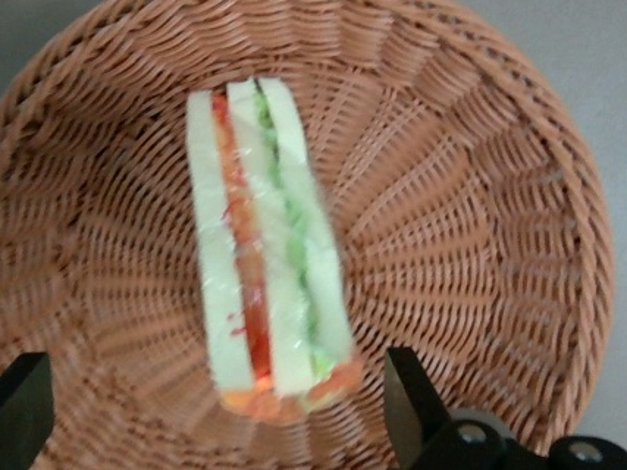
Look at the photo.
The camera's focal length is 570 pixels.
Before the grasp: does the sandwich at (263, 253) fit within a 20 mm grip aperture? Reply YES or NO.
NO.

Looking at this photo, what's the depth of the woven basket at (483, 201) in mm? Roughly is fine. Tell me briefly.
Looks like 283 mm.

Whats the length of the sandwich at (263, 253)
(in mm) Roughly is fine. Tell me briefly.
I make the sandwich at (263, 253) about 147 mm.

I'm wondering how far the woven basket at (483, 201) is from the sandwich at (263, 253). (in mm) Roughly is fine. Tell me briefly.
Around 134 mm.

